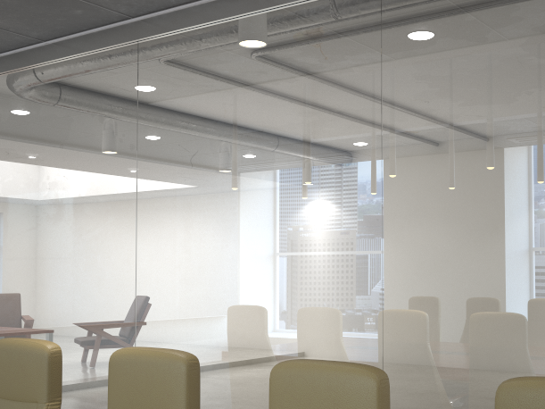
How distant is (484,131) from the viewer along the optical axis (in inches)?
161

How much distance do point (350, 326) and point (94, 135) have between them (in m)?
2.61

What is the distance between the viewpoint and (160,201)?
18.1 feet

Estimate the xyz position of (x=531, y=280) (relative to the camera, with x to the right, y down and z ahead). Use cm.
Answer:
(129, 38, 387)

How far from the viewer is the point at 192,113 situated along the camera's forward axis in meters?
5.39

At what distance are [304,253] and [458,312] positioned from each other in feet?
3.45

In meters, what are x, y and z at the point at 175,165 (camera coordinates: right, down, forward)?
(-0.66, -0.26, 5.46)

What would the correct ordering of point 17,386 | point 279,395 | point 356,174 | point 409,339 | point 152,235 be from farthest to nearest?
point 152,235 > point 356,174 > point 409,339 > point 17,386 > point 279,395

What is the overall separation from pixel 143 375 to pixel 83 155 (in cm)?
338

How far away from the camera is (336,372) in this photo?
96.5 inches

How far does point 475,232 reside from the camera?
13.4ft

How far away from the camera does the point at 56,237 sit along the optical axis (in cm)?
619

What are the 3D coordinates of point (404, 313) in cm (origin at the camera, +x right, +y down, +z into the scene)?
(73, 60, 429)

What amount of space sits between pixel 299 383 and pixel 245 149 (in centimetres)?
273

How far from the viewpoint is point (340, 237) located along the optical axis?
459 cm

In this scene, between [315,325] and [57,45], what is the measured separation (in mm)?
3174

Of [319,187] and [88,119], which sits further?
[88,119]

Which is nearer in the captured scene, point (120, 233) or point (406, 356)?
point (406, 356)

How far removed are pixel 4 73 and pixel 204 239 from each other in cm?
266

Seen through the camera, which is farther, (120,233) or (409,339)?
(120,233)

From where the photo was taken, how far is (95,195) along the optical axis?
5945mm

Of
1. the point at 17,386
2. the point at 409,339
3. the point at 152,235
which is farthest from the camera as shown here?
the point at 152,235

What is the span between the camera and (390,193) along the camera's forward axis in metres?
4.40
